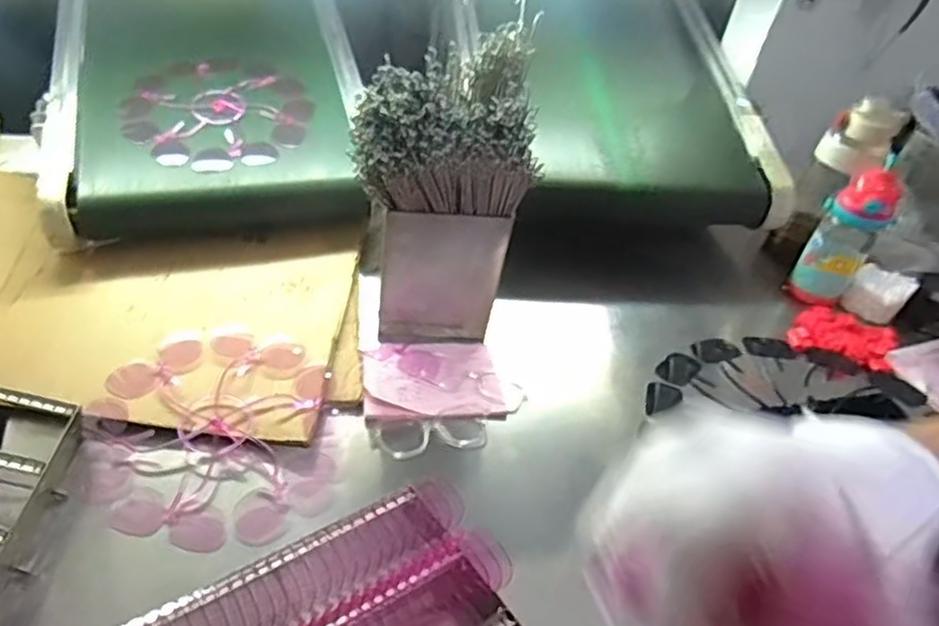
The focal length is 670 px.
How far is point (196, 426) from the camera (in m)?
0.758
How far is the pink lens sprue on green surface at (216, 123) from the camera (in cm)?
102.4
